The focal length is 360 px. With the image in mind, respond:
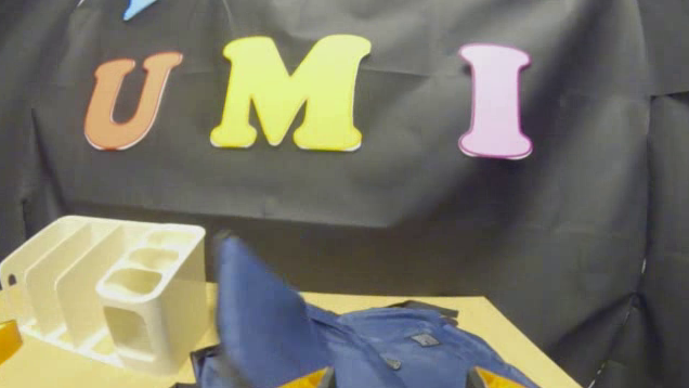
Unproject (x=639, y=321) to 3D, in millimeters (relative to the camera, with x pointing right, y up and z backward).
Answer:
(711, -325, -589)

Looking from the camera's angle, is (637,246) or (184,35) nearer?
(637,246)

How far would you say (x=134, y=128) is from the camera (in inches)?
32.58

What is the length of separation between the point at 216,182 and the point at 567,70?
870 millimetres

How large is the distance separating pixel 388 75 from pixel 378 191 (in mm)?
296

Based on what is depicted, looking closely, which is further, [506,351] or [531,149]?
[531,149]

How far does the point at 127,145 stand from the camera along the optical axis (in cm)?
82.7

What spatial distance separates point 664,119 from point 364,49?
27.75 inches

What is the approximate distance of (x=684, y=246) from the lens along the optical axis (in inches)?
18.87

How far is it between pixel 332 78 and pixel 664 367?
1.085 meters

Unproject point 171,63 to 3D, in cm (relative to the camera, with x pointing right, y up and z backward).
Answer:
(-47.4, 41.3, -82.3)

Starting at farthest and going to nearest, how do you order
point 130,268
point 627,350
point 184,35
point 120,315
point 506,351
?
point 184,35 > point 627,350 > point 506,351 > point 130,268 > point 120,315

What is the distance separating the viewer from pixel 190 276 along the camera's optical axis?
1.640 ft

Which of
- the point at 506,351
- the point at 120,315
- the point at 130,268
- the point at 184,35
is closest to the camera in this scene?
the point at 120,315

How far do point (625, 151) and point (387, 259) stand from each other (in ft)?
2.056

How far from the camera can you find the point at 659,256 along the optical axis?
0.553 meters

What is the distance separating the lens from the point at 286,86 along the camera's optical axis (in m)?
0.789

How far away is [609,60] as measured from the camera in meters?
0.628

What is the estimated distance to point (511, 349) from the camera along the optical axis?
1.696 feet

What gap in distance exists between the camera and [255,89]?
2.628 ft

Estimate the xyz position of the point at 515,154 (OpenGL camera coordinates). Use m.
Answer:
(0.348, 0.104, -0.677)

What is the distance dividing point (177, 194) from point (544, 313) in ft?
3.144

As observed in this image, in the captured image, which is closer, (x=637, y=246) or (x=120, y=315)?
(x=120, y=315)
